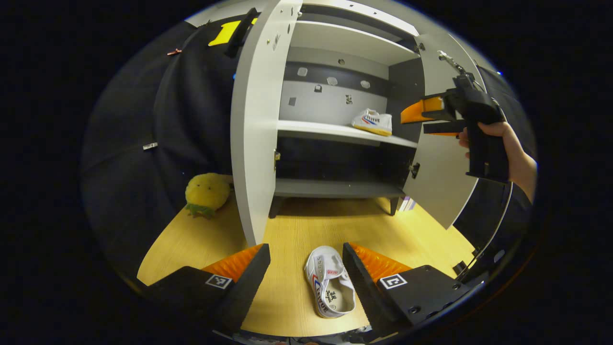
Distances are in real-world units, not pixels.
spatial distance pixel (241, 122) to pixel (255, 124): 1.8 inches
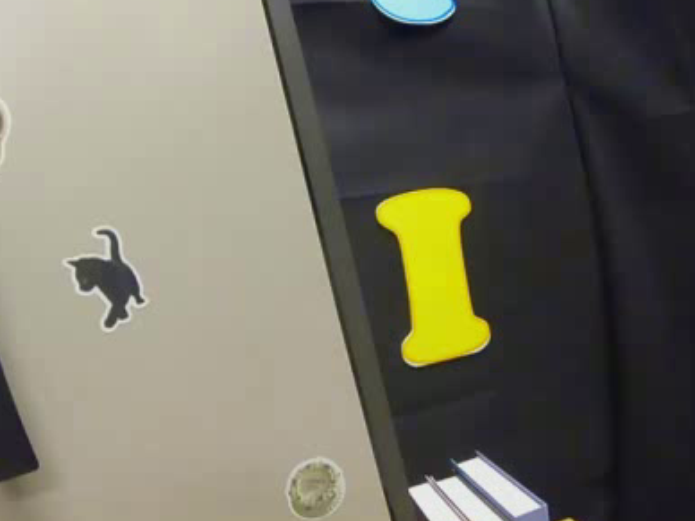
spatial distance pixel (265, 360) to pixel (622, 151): 33.7 inches
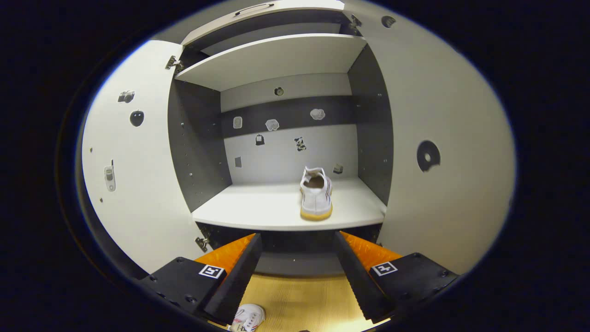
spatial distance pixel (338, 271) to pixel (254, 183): 17.5 inches
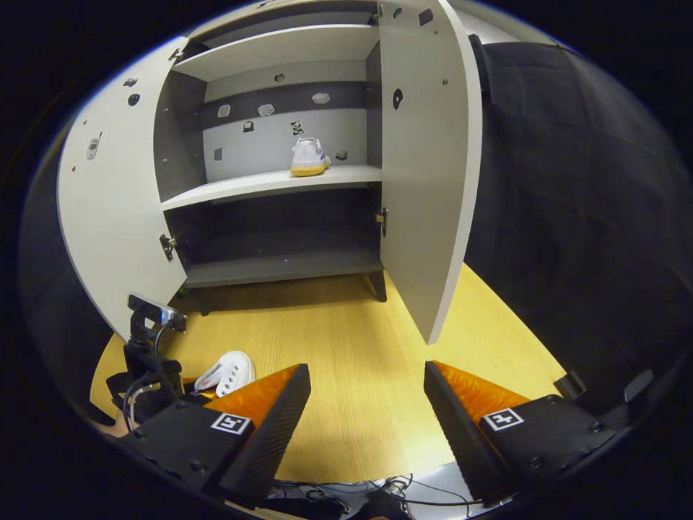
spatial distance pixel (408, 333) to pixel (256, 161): 25.9 inches
